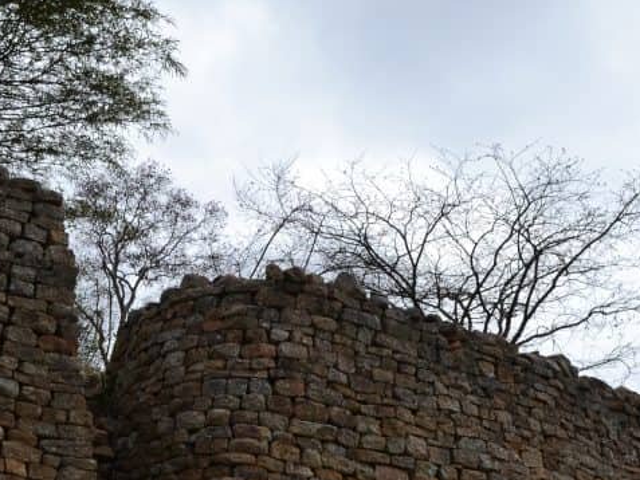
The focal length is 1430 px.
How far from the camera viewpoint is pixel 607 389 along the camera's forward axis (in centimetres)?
1530

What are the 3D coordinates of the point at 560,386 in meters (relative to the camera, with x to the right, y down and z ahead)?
(2.44, 1.50, 14.65)

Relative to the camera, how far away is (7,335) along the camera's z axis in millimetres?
10620

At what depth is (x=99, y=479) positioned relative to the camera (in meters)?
12.2

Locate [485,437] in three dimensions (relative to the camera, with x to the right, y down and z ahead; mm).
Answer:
(1543, 1855, 13414)

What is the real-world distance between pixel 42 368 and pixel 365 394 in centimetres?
328

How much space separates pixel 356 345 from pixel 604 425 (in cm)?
355

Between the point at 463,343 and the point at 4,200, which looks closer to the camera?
the point at 4,200

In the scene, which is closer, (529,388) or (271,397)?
(271,397)

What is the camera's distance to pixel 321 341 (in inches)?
498

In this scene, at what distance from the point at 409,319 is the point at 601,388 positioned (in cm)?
286

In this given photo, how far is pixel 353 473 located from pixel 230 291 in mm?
1938

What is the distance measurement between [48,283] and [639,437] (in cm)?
733

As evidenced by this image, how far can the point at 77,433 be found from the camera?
413 inches

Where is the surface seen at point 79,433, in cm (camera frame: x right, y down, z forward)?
(-179, 145, 1051)

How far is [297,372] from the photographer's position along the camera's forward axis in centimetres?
1232

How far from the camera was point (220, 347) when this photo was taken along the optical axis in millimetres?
12311

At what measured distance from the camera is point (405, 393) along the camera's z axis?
13.0 meters

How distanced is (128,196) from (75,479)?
411 inches

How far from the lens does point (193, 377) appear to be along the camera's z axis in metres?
12.2
